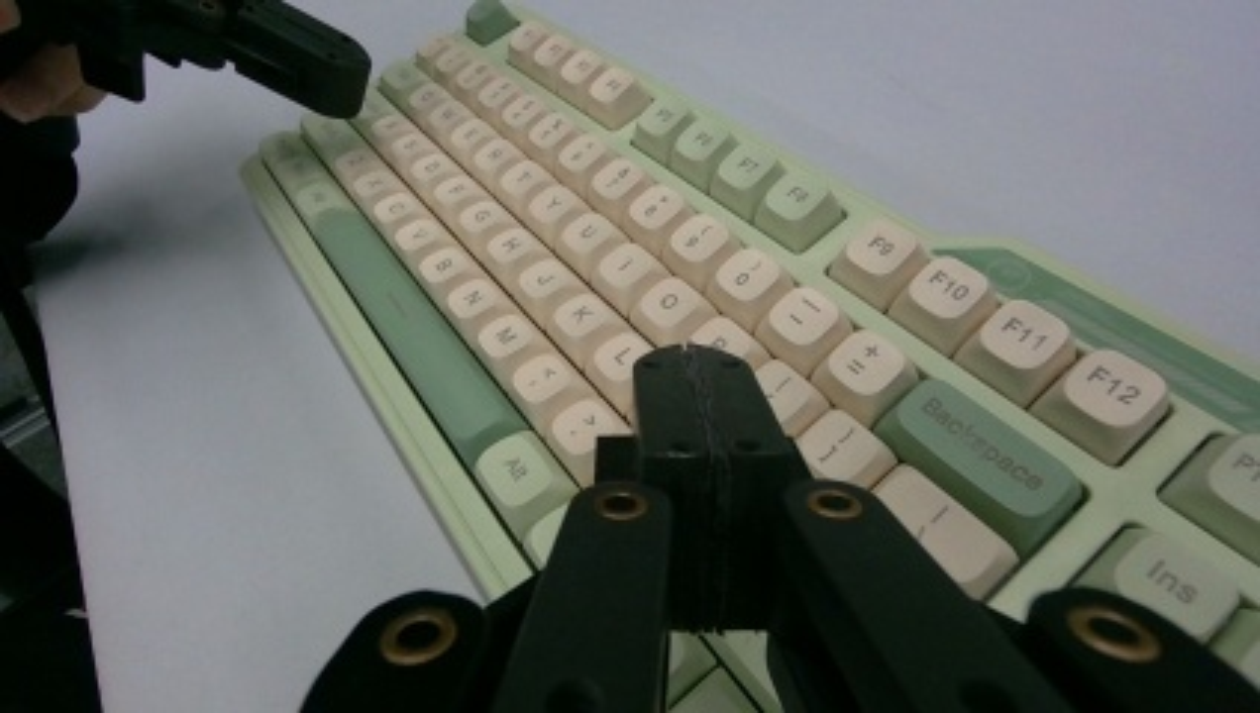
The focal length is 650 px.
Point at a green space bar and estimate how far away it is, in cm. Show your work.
Position in the image: (465, 402)
Edges: (387, 347), (438, 311)
Size in pixels = sqrt((438 - 387)^2 + (347 - 311)^2) = 62 px
Physical size: about 1.7 cm
Distance = focal length * physical size / size in pixels = 650 * 1.7 / 62 = 17.8 cm
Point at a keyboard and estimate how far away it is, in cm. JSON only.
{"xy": [536, 224], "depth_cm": 19.9}
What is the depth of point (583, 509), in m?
0.067
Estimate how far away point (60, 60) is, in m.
0.217
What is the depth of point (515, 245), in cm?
19.4
